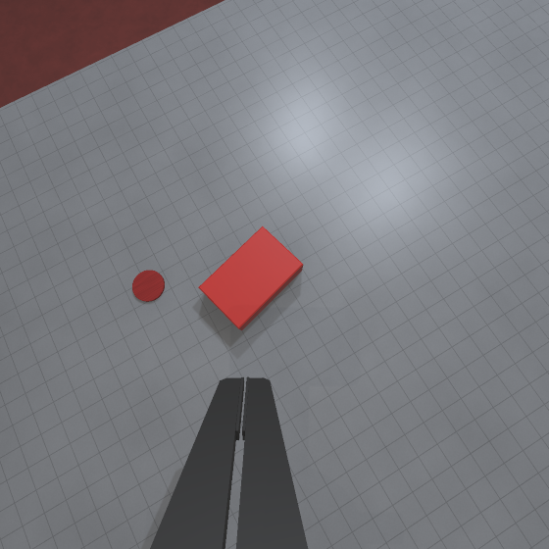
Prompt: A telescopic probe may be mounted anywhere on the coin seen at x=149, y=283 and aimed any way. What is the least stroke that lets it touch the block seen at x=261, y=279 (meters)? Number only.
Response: 0.026

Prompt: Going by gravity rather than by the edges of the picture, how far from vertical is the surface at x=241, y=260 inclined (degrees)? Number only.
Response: 90

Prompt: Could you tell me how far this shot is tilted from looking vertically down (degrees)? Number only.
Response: 13

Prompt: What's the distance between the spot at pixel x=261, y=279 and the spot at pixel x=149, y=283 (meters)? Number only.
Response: 0.072

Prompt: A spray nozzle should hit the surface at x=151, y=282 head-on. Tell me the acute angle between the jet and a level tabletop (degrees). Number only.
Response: 90

